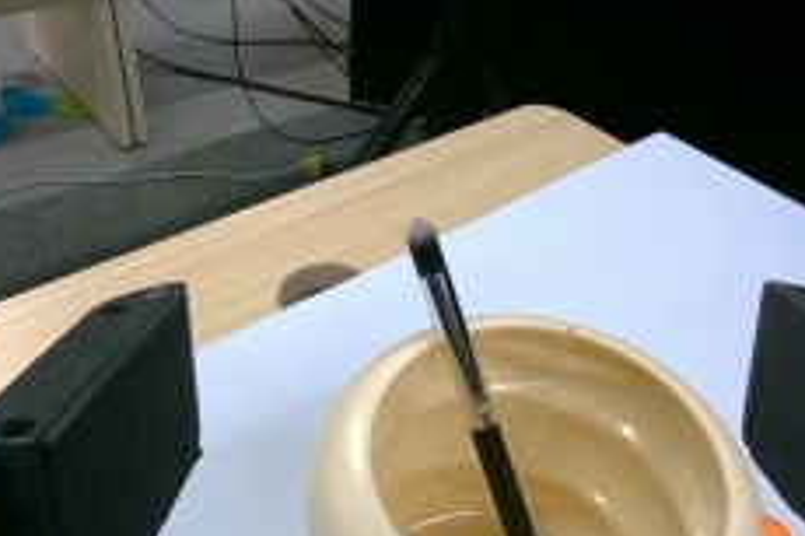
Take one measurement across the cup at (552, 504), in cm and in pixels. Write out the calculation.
True size ≈ 9.2 cm
Endpoints: (309, 504), (757, 504)
Apparent size = 757 − 309 = 448 px
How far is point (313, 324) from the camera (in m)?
0.327
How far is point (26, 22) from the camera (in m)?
1.912
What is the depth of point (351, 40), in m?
1.430
